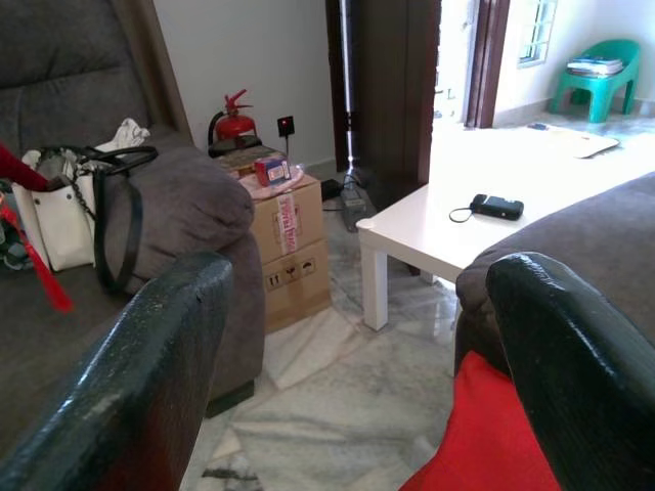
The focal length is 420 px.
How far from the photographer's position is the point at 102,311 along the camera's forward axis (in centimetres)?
72.9

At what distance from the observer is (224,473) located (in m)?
0.884

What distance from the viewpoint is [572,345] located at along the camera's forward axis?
0.226ft

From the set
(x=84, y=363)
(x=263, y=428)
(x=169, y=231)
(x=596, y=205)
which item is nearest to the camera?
(x=84, y=363)

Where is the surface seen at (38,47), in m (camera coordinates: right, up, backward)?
(-0.660, 0.455, -0.942)

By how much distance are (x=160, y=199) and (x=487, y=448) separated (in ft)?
2.104

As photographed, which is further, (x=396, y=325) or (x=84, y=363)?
(x=396, y=325)

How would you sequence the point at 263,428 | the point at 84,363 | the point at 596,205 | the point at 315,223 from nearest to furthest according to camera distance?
the point at 84,363
the point at 596,205
the point at 263,428
the point at 315,223

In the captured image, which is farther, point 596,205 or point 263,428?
point 263,428

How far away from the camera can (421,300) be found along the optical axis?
128.4 cm

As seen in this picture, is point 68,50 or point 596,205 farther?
point 68,50

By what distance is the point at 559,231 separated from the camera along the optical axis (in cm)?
55.4

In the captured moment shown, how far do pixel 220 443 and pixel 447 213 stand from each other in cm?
77.2

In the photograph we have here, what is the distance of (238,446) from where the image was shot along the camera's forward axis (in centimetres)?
93.1

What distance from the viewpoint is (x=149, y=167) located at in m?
0.861

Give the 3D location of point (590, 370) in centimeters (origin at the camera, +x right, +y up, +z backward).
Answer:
(4.2, -2.0, -6.5)

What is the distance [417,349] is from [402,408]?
0.622 ft

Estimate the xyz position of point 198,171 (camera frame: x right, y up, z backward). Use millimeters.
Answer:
(-255, 147, -811)

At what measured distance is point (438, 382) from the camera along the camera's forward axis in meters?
1.031

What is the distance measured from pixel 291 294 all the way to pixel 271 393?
0.273 m

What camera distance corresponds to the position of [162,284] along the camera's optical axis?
0.077 metres

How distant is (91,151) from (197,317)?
1.024 metres
